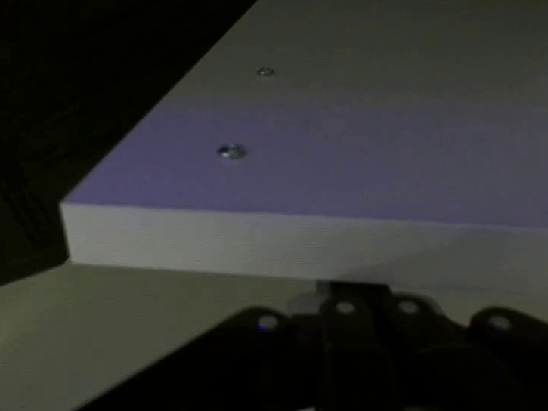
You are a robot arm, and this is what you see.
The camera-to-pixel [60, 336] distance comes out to 52.8 centimetres.
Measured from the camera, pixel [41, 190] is 113.8 centimetres away.
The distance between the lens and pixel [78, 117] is 106.9 centimetres.
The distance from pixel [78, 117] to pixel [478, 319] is 105.5 centimetres.
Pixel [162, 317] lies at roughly 48.8 centimetres from the camera.
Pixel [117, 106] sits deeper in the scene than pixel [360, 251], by 92.5 centimetres.
